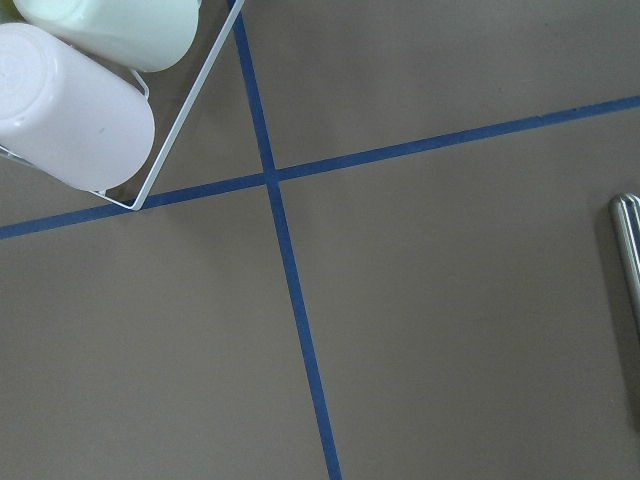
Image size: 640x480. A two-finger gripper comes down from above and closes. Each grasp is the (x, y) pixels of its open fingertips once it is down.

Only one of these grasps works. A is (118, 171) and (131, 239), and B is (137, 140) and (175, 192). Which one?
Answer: A

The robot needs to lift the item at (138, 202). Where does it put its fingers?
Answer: [[131, 166], [178, 179]]

